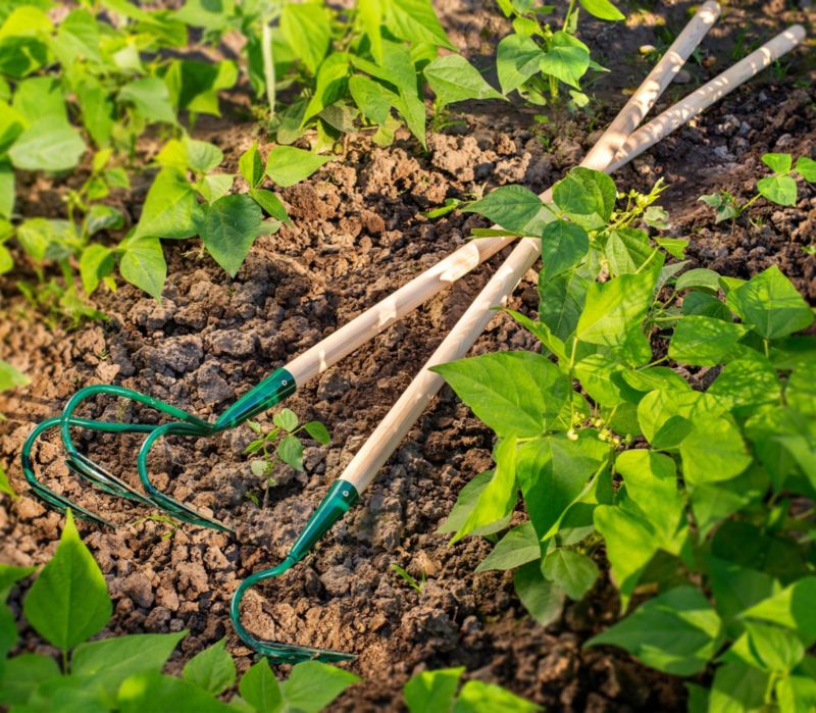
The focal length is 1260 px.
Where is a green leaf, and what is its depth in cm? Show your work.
Position in the image: (68, 594)
Edges: (63, 650), (69, 511)
Span in pixels = sqrt((69 - 63)**2 + (650 - 511)**2) = 139 px
Real span ~ 11.3 cm
Distance = focal length * real span / span in pixels = 1260 * 11.3 / 139 = 102.4 cm
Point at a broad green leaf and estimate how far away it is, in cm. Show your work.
Position in the image: (509, 390)
Edges: (431, 369), (563, 403)
Span in pixels = sqrt((563 - 431)**2 + (403 - 369)**2) = 136 px
Real span ~ 11.6 cm
Distance = focal length * real span / span in pixels = 1260 * 11.6 / 136 = 107.5 cm
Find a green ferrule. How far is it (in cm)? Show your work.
Position in the image: (324, 517)
Edges: (292, 558), (351, 485)
Span in pixels = sqrt((351 - 292)**2 + (558 - 485)**2) = 94 px
Real span ~ 8.5 cm
Distance = focal length * real span / span in pixels = 1260 * 8.5 / 94 = 113.9 cm
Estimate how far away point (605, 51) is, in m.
1.59
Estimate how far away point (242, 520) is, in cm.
120.5
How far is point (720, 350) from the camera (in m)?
1.08
